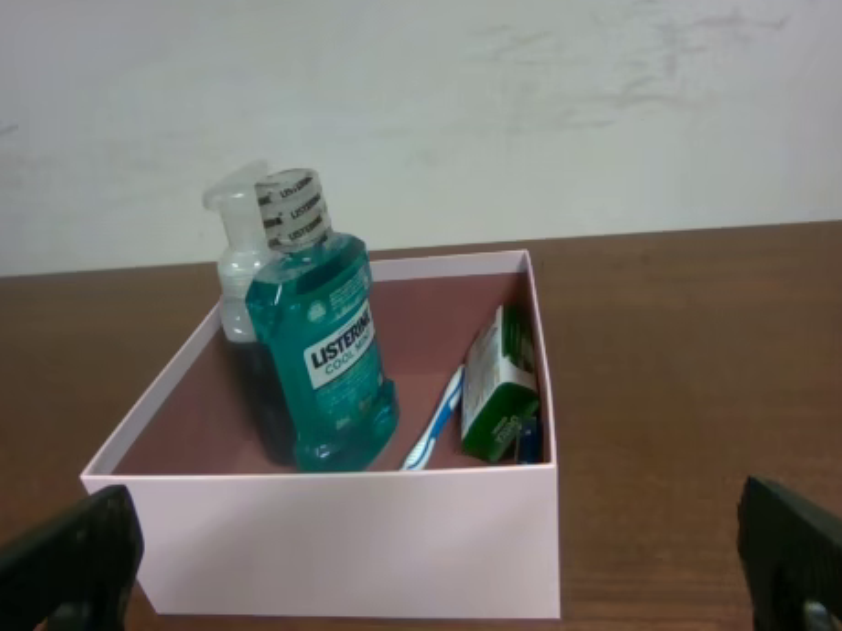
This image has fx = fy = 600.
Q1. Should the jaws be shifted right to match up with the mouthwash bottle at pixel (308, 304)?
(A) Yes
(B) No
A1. B

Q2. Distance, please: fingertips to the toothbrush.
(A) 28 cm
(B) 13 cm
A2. A

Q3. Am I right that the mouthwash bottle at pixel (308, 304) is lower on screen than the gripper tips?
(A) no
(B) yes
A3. A

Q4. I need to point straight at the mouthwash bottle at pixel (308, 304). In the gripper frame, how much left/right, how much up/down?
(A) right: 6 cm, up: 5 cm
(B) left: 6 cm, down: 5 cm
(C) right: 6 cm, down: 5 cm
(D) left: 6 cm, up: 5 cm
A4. B

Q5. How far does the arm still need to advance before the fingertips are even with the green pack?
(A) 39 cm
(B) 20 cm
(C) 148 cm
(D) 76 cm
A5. B

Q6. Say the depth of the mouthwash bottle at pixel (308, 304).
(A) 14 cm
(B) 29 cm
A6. B

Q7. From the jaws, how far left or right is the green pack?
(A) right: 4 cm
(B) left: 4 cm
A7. A

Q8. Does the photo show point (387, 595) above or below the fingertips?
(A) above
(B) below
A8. B

